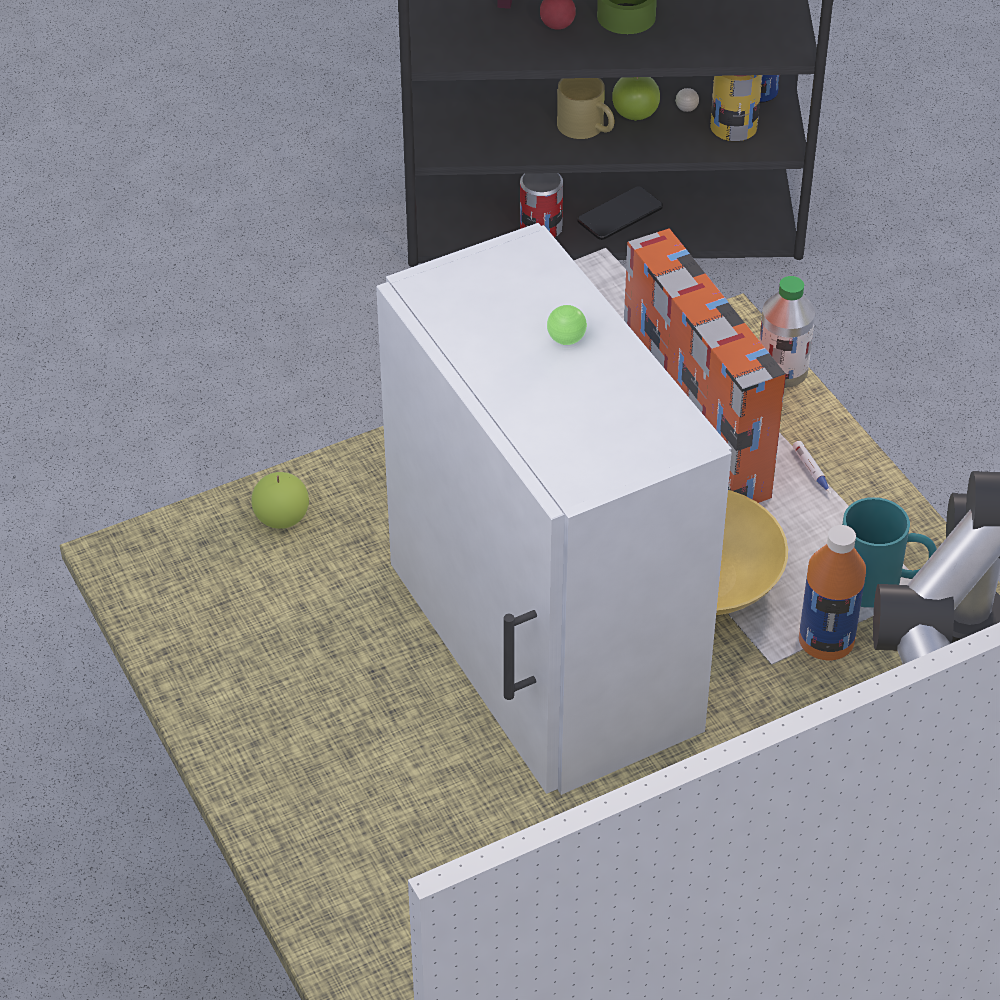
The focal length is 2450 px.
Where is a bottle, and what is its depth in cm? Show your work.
Pixel: (832, 597)
Edges: (805, 588), (861, 596)
Apparent size = √((861 − 805)² + (596 − 588)²) = 57 px
True size ≈ 6.1 cm
Depth = focal length × true size / apparent size = 2450 × 6.1 / 57 = 262.2 cm
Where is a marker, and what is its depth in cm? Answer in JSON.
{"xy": [810, 464], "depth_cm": 295.3}
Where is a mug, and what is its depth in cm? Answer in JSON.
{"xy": [882, 542], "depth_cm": 283.2}
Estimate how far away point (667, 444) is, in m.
2.382
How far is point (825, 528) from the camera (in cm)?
289.8
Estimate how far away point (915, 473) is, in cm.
390.8
